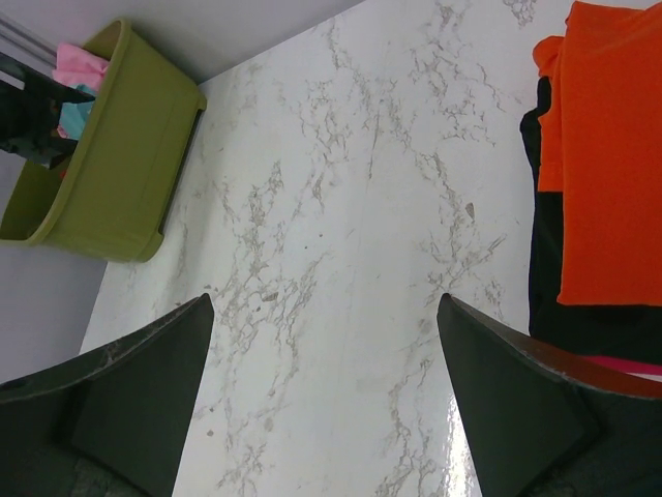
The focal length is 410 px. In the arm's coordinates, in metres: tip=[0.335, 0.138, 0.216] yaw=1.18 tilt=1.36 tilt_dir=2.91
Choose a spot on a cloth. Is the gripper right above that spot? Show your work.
Cloth: pixel (603, 123)
Spot straight below the gripper: (493, 371)
Gap right in the picture ≈ 0.109 m
Gap up in the picture ≈ 0.122 m
Picture right, in the arm's axes = (cos(yaw), sin(yaw)) = (cos(1.18), sin(1.18)) = (0.381, 0.925)
Picture up, in the arm's axes = (-sin(yaw), cos(yaw)) = (-0.925, 0.381)
Move = gap right × picture right + gap up × picture up = 0.109 × (0.381, 0.925) + 0.122 × (-0.925, 0.381) = (-0.071, 0.147) m
Goal = tip + move = (0.335, 0.138) + (-0.071, 0.147) = (0.264, 0.285) m
Length of the move = √((-0.071)² + 0.147²) = 0.163 m
Lined up (within 0.02 m)? 0.163 ≥ 0.02, so no
